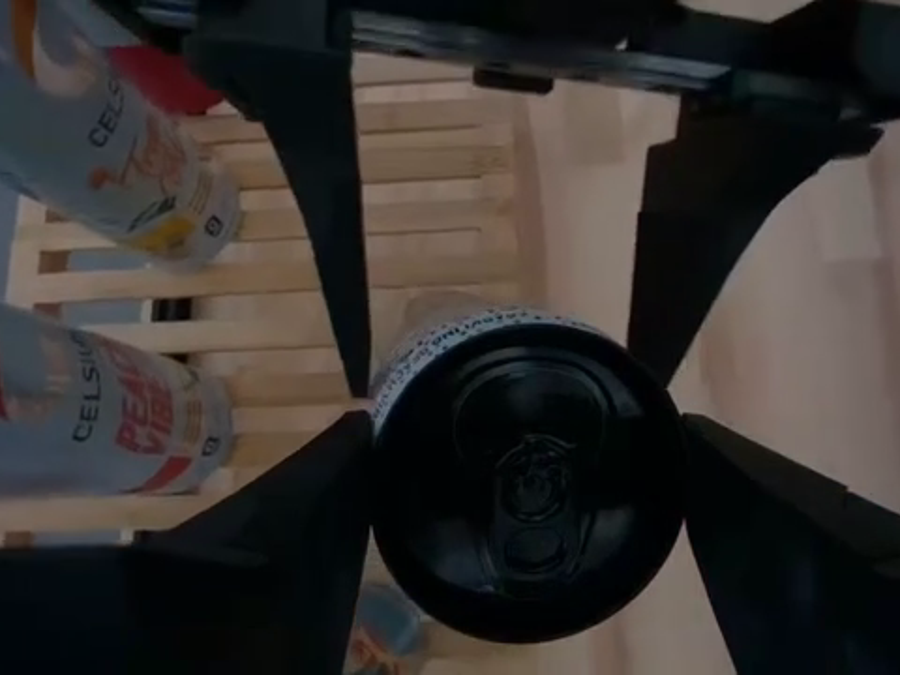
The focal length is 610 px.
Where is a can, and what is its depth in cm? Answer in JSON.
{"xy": [527, 518], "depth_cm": 8.9}
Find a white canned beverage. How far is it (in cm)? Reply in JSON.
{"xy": [2, 87], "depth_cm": 16.4}
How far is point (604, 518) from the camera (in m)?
0.09
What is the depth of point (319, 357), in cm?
27.2
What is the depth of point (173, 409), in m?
0.21
